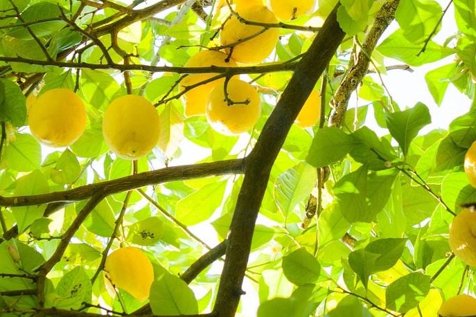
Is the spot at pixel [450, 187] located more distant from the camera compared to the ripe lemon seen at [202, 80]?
Nope
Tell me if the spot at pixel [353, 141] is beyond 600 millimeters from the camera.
Yep
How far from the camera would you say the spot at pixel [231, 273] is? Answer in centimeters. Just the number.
81.7
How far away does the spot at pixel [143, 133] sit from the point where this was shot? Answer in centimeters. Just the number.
90.1
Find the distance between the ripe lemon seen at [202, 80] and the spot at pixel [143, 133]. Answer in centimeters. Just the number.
13.1
